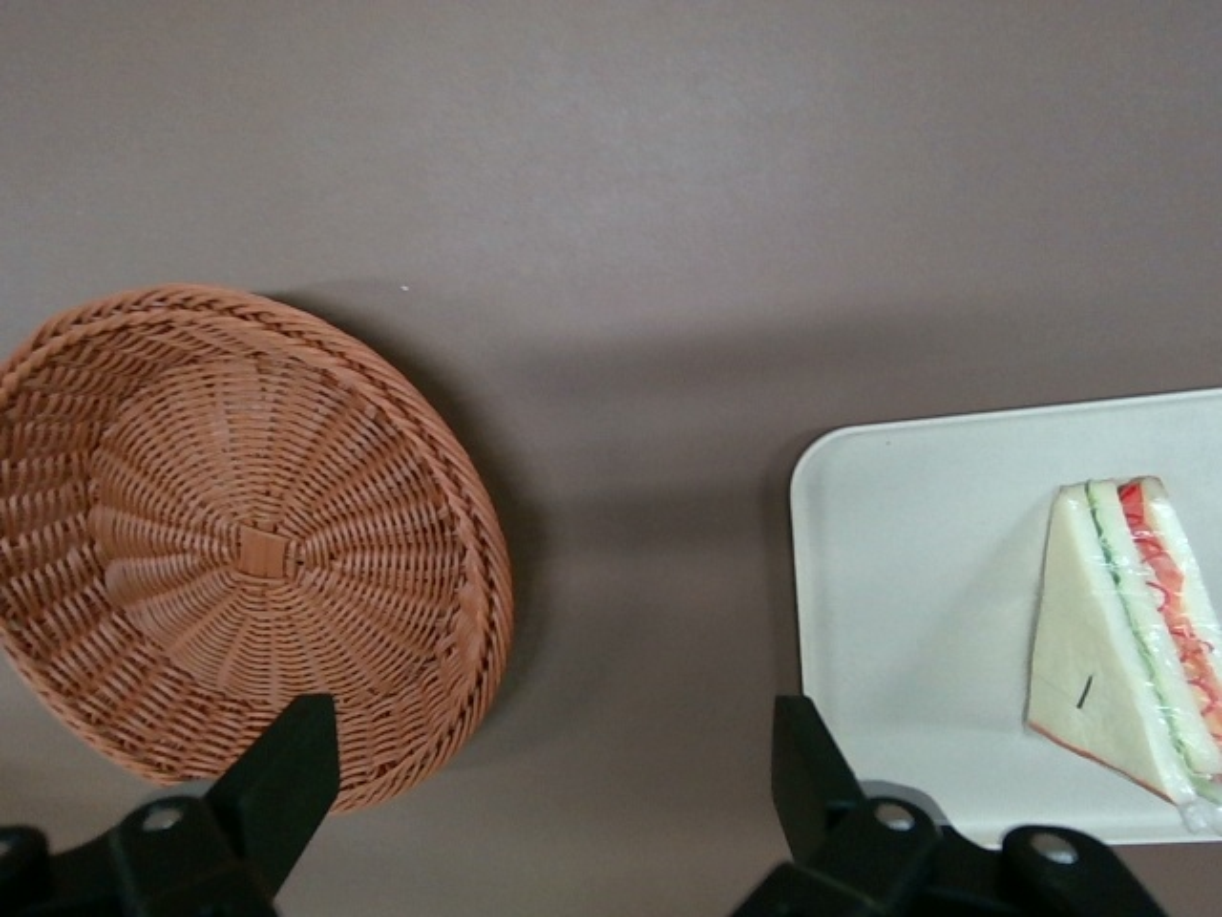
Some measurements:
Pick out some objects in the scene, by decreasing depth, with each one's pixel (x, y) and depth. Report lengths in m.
brown wicker basket: [218, 509]; 0.404 m
white tray: [919, 545]; 0.392 m
wrapped sandwich: [1127, 652]; 0.329 m

